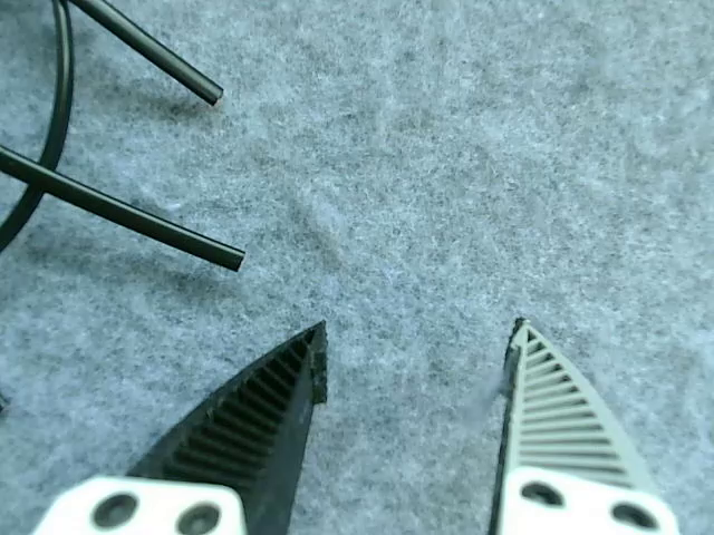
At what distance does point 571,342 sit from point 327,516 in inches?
3.08

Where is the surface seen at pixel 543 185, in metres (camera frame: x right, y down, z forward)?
(0.050, -0.022, 0.135)

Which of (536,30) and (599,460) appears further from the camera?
(536,30)

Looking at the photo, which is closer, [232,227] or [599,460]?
[599,460]

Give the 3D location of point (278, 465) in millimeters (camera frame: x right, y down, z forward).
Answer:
(-14, 34, 88)

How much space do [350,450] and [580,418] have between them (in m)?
0.06

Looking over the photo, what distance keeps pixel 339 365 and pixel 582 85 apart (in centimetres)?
9.9

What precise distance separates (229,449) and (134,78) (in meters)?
0.09

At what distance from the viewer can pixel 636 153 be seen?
137mm

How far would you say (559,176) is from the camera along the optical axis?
13.6 cm

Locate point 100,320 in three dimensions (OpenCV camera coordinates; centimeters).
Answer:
(-6.3, 1.3, 12.4)

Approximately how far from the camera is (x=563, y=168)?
0.446ft

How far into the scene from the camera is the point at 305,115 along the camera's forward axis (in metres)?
0.13

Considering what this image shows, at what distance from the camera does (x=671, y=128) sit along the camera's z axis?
138 millimetres

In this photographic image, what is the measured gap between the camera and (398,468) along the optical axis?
13.0 cm

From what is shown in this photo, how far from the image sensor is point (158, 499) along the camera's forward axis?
0.07 metres

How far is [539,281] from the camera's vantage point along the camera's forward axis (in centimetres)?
13.5

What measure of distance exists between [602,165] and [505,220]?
3.1 centimetres

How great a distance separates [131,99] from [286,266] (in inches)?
2.23

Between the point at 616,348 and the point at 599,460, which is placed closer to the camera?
the point at 599,460

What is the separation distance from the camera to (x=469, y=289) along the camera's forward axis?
133mm
